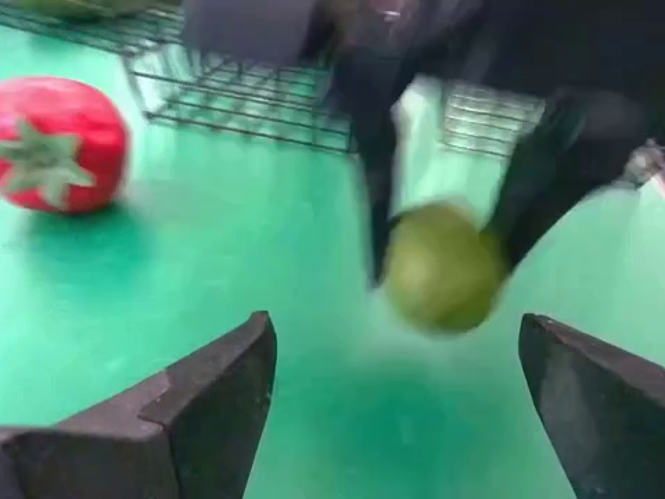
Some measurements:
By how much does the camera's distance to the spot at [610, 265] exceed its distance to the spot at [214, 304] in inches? 1.9 inches
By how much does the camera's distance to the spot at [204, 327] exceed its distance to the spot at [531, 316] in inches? 4.0 inches
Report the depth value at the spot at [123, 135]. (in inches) 9.5 inches
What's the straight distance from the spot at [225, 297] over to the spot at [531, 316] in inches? 6.0 inches
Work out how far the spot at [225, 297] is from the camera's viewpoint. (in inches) 8.5 inches
